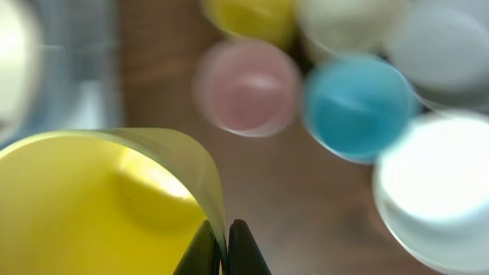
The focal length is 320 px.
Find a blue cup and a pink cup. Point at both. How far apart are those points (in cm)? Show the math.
Blue cup: at (361, 106), depth ≈ 24.0 cm
Pink cup: at (248, 75), depth ≈ 25.5 cm
Offset in the image plane ≈ 8.6 cm
Depth offset = 25.5 − 24.0 = 1.5 cm
Straight-line distance = √(offset in the image plane² + depth offset²) = √(8.6² + 1.5²) = 8.7 cm
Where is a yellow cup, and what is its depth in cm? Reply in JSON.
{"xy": [87, 204], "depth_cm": 14.4}
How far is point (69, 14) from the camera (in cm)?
28.4
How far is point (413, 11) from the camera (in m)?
0.303
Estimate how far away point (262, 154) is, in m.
0.326
